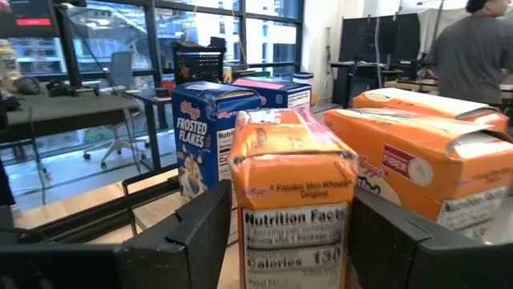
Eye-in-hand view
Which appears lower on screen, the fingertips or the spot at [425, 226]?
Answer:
the spot at [425, 226]
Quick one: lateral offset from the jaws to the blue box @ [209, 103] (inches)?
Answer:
left: 1.8in
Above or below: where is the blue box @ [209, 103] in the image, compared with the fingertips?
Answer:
above
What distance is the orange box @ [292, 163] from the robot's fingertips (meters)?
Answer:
0.038m
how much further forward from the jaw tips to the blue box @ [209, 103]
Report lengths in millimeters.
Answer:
76mm
